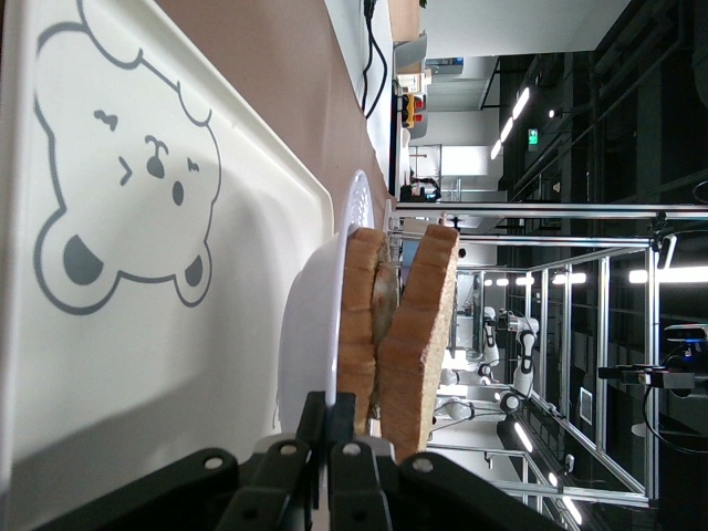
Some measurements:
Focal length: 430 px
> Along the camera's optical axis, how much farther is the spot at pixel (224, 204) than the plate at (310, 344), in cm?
6.9 centimeters.
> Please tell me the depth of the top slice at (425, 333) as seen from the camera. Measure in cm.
17.0 centimeters.
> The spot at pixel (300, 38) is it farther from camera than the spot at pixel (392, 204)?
No.
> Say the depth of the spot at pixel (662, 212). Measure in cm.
130.3 centimeters.
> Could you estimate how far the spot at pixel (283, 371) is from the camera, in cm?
17.5 centimeters.
